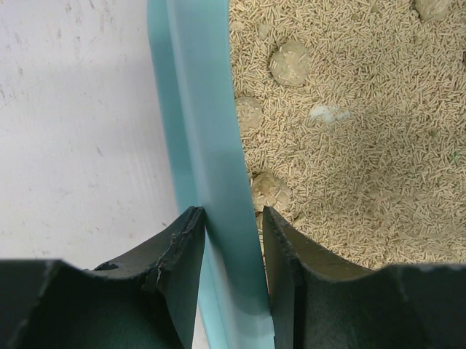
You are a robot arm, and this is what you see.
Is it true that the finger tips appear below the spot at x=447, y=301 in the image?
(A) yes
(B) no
(B) no
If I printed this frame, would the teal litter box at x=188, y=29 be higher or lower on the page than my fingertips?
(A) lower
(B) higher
(B) higher
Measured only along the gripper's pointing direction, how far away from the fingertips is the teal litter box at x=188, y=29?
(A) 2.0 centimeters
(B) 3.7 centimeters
(A) 2.0 centimeters
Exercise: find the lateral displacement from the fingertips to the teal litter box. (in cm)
left 1.6 centimeters
